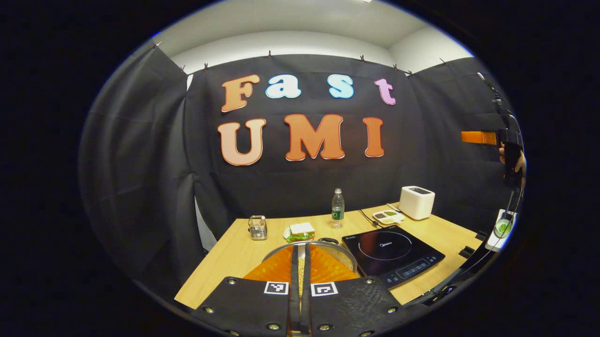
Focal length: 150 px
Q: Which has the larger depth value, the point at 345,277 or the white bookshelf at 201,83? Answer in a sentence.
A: No white bookshelf in view, so I can't say.
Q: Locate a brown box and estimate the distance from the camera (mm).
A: I don't see any brown box in this image.
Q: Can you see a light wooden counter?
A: yep
